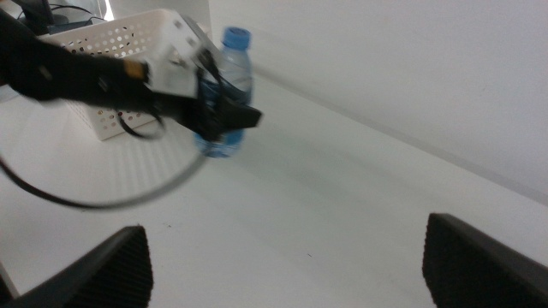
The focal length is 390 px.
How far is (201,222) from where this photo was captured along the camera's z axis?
548 mm

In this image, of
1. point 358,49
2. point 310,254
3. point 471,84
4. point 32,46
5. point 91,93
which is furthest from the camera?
point 358,49

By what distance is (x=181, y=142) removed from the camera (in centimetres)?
68.9

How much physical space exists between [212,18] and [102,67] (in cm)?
70.6

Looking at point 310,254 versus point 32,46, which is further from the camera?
point 310,254

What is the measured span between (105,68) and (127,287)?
307 millimetres

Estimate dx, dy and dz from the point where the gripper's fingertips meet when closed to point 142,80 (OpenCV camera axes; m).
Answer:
(-0.136, -0.104, 0.267)

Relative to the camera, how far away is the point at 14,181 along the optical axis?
0.609 m

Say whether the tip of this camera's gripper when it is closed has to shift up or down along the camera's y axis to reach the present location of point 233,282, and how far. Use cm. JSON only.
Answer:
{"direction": "down", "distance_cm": 12.7}

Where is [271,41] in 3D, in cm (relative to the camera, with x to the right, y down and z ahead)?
(-0.3, -25.6, 88.8)

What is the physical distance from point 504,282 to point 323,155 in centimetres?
58.6

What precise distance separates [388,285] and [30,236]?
1.568ft

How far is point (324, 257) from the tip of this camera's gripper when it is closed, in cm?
40.4

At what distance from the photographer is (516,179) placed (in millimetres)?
642

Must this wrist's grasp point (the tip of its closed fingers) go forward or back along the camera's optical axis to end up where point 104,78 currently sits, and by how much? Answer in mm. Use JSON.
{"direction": "forward", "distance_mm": 245}

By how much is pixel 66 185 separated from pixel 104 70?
0.323 m

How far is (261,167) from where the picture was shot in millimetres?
635

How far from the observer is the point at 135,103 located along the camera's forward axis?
390 millimetres

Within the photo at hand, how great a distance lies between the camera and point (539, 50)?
533 mm

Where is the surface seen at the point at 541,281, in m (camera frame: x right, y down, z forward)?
(0.053, 0.025, 0.076)

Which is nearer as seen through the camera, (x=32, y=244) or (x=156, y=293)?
(x=156, y=293)

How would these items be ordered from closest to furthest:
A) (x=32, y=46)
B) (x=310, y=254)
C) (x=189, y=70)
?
(x=32, y=46)
(x=189, y=70)
(x=310, y=254)

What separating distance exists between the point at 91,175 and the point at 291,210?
0.328 metres

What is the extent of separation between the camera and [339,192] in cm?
59.7

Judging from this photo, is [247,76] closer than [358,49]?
Yes

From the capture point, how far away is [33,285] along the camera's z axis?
470mm

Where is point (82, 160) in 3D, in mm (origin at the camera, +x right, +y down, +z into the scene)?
(-319, 12, 653)
